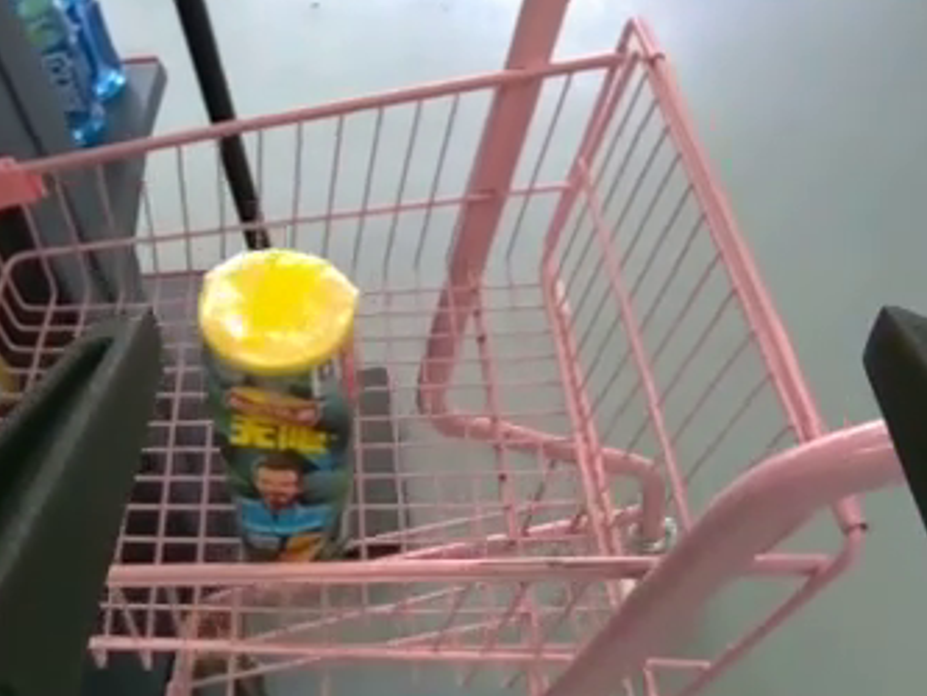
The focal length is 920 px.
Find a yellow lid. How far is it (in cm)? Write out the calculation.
Location: (279, 299)
Edges: (202, 300), (353, 325)
Span in pixels = sqrt((353 - 202)^2 + (325 - 300)^2) = 153 px
Real span: about 6.5 cm
Distance = focal length * real span / span in pixels = 920 * 6.5 / 153 = 39.1 cm
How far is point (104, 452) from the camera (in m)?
0.102
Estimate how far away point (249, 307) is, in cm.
38.9
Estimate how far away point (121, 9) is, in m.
2.118
